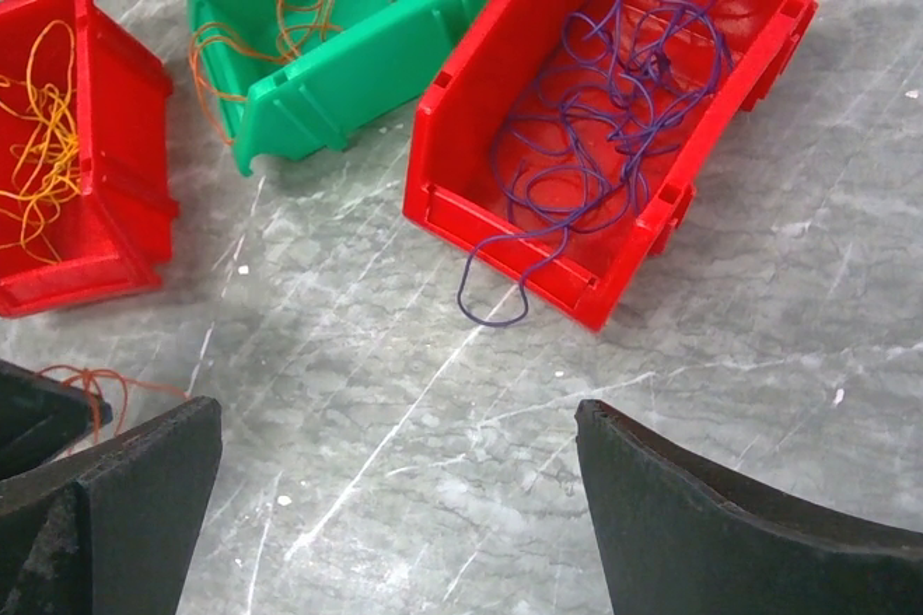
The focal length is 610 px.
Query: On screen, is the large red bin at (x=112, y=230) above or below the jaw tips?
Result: Above
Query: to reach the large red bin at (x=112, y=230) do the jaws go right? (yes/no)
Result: No
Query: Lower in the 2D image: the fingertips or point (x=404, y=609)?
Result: Point (x=404, y=609)
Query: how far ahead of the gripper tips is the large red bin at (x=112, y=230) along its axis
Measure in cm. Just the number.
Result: 17.5
